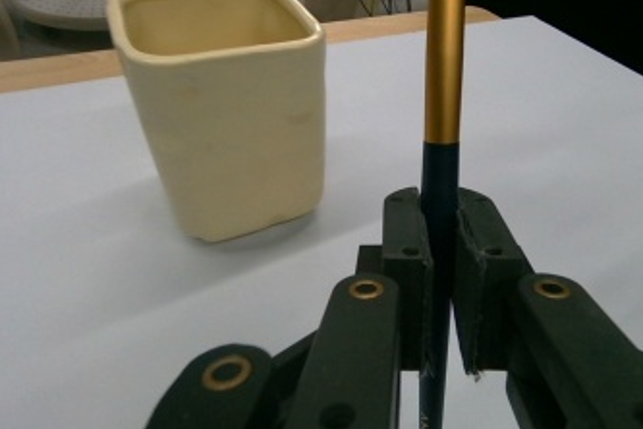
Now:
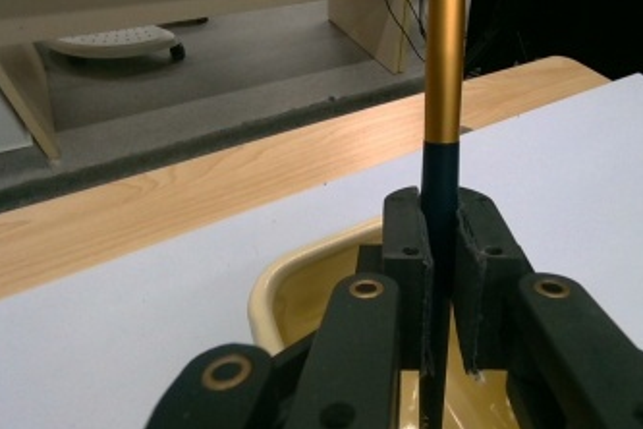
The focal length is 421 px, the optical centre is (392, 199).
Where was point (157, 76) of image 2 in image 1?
hidden
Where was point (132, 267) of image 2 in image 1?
[63, 96]
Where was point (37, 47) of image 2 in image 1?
[11, 16]
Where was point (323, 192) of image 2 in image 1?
hidden
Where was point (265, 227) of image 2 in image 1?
hidden
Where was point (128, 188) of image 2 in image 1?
[71, 61]
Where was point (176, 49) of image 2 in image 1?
hidden
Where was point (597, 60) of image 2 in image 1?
hidden
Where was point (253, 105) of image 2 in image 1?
hidden
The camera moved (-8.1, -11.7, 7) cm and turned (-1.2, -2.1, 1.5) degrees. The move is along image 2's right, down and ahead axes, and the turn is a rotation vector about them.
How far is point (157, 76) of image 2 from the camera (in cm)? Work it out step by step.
In image 1: hidden, so can't triangulate
Depth by eye ≈ 150.0 cm
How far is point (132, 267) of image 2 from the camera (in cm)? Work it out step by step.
In image 1: (63, 96)
Lens distortion: small
Without the rotation = (63, 96) rotated by (1.2, 2.1, -1.5) degrees = (83, 98)
Shift in y = 98 − 267 = -169 px
Pixels from centre = 98 − 199 = -101 px
Depth = (focal length × move down − pixels from centre × move ahead) ÷ shift = (421 × (-11.7) − (-101) × 7) ÷ (-169) = (-4925.7 − (-707)) ÷ (-169) = -4218.7 ÷ (-169) = 25.0 cm
